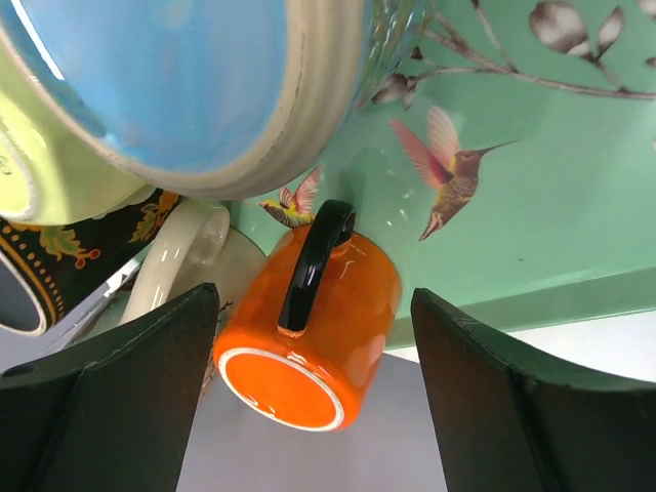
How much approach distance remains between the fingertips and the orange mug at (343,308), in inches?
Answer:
Around 0.9 in forward.
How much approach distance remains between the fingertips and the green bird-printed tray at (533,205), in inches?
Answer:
Around 2.1 in forward.
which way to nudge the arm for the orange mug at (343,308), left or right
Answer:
From what I can see, right.
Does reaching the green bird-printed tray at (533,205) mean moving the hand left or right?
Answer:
Confirmed: right.
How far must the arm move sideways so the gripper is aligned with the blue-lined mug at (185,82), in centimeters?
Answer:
Best guess: 2.0 cm to the left.
